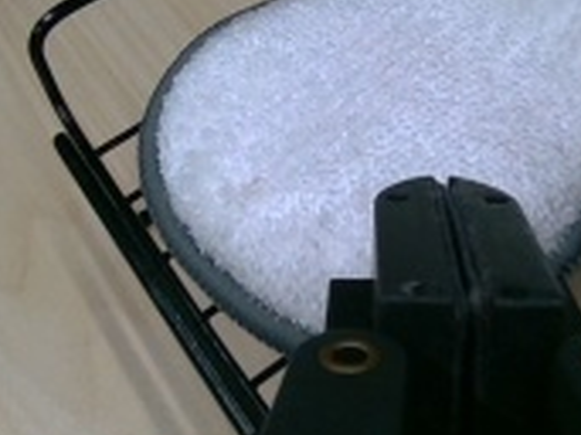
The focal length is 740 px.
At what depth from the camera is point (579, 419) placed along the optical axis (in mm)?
62

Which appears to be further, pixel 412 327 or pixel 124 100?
pixel 124 100

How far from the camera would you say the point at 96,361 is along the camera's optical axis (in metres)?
0.18

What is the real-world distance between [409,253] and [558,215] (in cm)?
5.9

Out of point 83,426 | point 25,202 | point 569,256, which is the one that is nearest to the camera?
point 569,256

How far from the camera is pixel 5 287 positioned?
20.0 cm

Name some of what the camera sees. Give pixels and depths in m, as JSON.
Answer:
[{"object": "rack", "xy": [93, 175], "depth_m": 0.172}, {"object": "sponge", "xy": [497, 73], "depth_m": 0.144}]

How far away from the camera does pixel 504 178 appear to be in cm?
13.4

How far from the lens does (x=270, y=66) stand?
15.4 cm

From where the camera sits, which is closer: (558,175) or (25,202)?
(558,175)

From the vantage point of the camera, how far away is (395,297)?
77 millimetres

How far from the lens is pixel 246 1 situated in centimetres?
24.2

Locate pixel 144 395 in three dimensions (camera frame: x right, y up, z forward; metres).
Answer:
(-0.033, -0.041, 0.178)

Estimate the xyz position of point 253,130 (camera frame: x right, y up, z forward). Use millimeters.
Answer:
(-7, 17, 147)

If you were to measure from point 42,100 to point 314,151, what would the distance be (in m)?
0.12

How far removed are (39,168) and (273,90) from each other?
0.320 feet

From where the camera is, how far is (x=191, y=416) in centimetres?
17.3

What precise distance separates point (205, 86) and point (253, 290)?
0.154 ft
